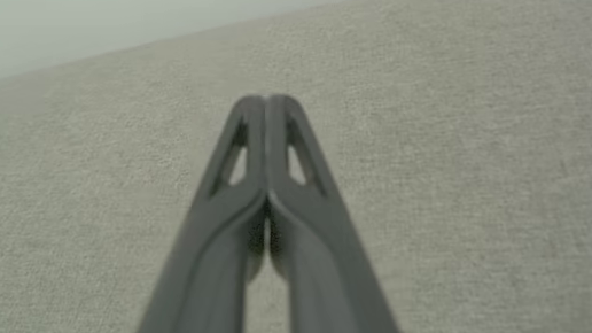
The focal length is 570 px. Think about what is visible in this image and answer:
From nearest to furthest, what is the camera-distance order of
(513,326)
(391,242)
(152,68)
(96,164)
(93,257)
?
(513,326) → (391,242) → (93,257) → (96,164) → (152,68)

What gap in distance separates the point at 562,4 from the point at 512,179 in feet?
0.542

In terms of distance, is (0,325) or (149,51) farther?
(149,51)

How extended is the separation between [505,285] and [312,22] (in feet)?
0.946

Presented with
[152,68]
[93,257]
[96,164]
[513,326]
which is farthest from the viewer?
[152,68]

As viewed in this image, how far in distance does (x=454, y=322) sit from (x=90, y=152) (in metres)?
0.277

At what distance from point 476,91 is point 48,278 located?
26.3 centimetres

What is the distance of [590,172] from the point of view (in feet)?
0.853

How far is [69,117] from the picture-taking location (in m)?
0.455

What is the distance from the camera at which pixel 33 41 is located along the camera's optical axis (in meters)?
0.761

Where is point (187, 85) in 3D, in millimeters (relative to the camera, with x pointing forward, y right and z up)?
(431, -85, 63)

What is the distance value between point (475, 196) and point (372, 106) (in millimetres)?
94

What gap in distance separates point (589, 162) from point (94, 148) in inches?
12.29

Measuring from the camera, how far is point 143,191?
1.138 ft

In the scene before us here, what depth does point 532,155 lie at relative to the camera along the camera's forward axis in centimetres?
27.6

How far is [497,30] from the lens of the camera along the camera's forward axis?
0.360 meters

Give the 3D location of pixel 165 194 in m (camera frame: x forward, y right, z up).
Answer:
(0.336, -0.078, -0.016)

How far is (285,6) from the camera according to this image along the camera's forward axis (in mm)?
664

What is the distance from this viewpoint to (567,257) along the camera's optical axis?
23.7 centimetres

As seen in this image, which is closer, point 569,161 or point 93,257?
point 569,161

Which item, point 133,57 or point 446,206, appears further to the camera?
point 133,57

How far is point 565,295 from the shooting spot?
227 mm

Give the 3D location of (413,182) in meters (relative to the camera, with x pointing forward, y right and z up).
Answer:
(0.286, 0.058, -0.007)
